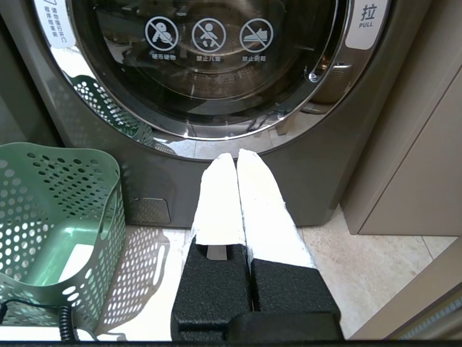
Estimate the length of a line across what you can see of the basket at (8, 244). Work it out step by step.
Physical span ~ 32.6 cm
Edge pixels: (0, 301), (24, 143)
Span in pixels = sqrt((24 - 0)**2 + (301 - 143)**2) = 160 px
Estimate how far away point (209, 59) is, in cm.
51.0
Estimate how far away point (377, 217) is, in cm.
80.8
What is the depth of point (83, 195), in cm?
78.6
